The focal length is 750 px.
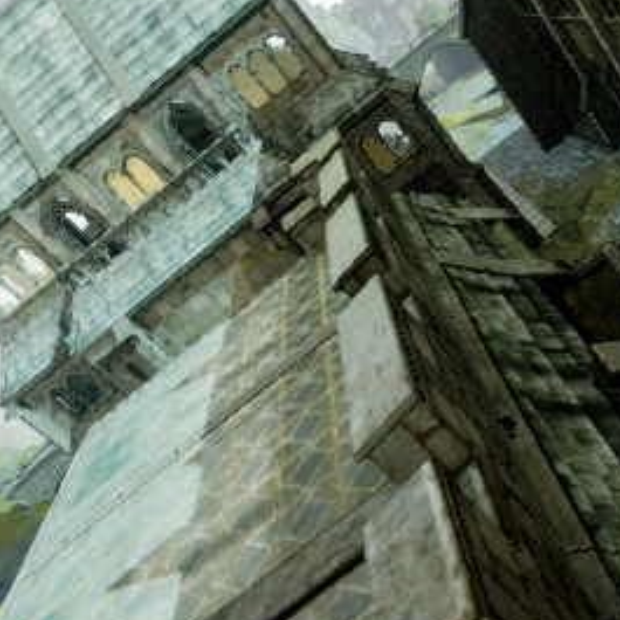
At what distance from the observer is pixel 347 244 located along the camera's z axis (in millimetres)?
9586

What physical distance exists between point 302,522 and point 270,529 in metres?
0.63

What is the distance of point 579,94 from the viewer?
118ft

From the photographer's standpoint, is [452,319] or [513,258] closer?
[452,319]

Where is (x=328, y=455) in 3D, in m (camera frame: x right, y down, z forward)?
(0.30, 1.87, 9.75)

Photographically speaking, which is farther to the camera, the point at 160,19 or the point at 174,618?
the point at 160,19

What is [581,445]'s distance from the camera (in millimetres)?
7550

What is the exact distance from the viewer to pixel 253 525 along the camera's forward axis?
9798 mm

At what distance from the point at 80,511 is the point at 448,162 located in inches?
824

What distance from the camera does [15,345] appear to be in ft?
115

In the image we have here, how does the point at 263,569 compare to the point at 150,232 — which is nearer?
the point at 263,569

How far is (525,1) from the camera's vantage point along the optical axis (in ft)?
114

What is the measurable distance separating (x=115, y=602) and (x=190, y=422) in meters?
4.11

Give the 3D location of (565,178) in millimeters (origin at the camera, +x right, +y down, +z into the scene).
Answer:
(12652, -6501, 35372)

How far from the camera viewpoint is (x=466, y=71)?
67.7m

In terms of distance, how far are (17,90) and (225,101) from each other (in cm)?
854

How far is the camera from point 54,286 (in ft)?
113

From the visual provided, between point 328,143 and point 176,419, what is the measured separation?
6.42 metres

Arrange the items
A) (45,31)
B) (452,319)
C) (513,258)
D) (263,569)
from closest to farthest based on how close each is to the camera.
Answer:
1. (263,569)
2. (452,319)
3. (513,258)
4. (45,31)

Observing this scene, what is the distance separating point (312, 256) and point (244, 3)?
16.6 meters

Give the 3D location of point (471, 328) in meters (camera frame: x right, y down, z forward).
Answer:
(2.25, 0.26, 10.06)

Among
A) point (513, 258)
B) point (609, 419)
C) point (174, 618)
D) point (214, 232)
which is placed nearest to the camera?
point (609, 419)

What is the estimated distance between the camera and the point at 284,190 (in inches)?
1151
